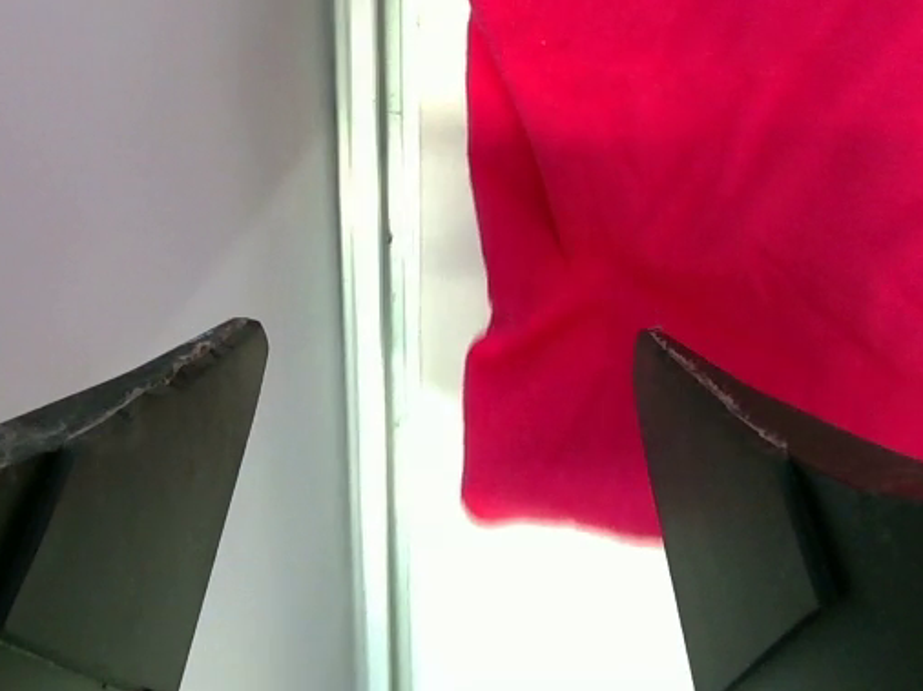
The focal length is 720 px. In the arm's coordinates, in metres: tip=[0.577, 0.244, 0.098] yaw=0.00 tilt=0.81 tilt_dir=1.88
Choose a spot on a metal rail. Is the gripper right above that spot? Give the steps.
Metal rail: pixel (367, 183)
Spot straight below the gripper: (490, 311)
Offset right in the picture ≈ -0.058 m
Offset up in the picture ≈ 0.031 m
Picture right, in the arm's axes = (cos(yaw), sin(yaw)) = (cos(0.00), sin(0.00)) = (1.000, 0.000)
Picture up, in the arm's axes = (-sin(yaw), cos(yaw)) = (0.000, 1.000)
Move = offset right × picture right + offset up × picture up = -0.058 × (1.000, 0.000) + 0.031 × (0.000, 1.000) = (-0.058, 0.031) m
New position = tip + move = (0.577, 0.244) + (-0.058, 0.031) = (0.519, 0.275) m
Distance to move = √((-0.058)² + 0.031²) = 0.066 m
Lined up (within 0.02 m)? 0.066 ≥ 0.02, so no
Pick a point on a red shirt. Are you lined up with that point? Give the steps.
Red shirt: pixel (765, 92)
Spot straight below the gripper: (490, 311)
Offset right in the picture ≈ 0.062 m
Offset up in the picture ≈ 0.053 m
Picture right, in the arm's axes = (cos(yaw), sin(yaw)) = (cos(0.00), sin(0.00)) = (1.000, 0.000)
Picture up, in the arm's axes = (-sin(yaw), cos(yaw)) = (0.000, 1.000)
Move = offset right × picture right + offset up × picture up = 0.062 × (1.000, 0.000) + 0.053 × (0.000, 1.000) = (0.062, 0.053) m
New position = tip + move = (0.577, 0.244) + (0.062, 0.053) = (0.639, 0.297) m
Distance to move = √(0.062² + 0.053²) = 0.082 m
Lined up (within 0.02 m)? 0.082 ≥ 0.02, so no
